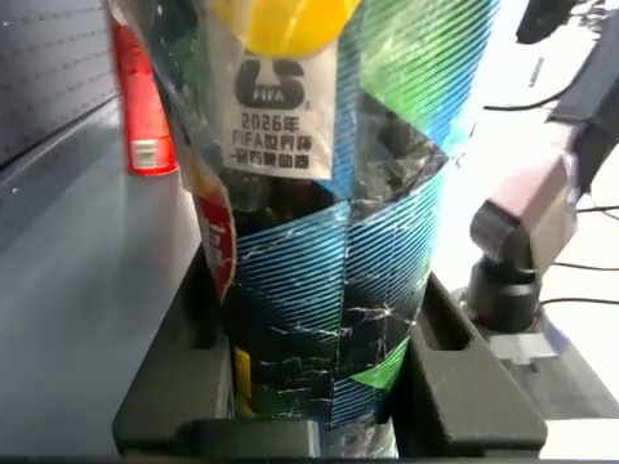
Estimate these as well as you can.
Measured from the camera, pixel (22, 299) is 0.309 m away.
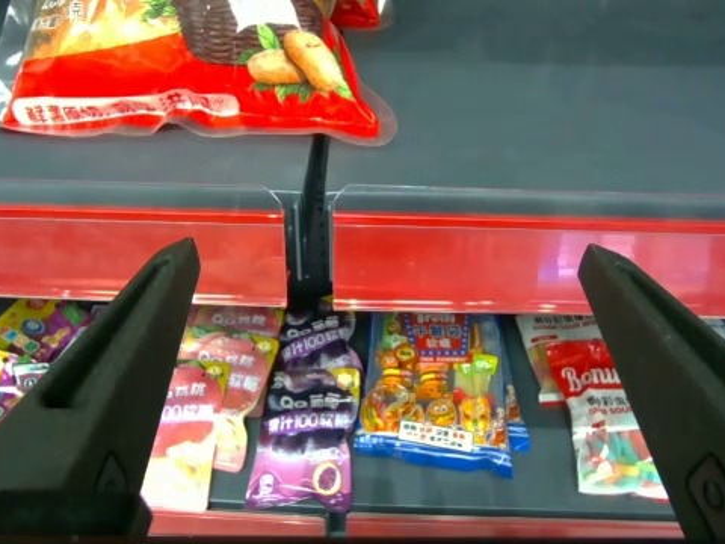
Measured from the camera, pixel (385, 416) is 0.579 m away.
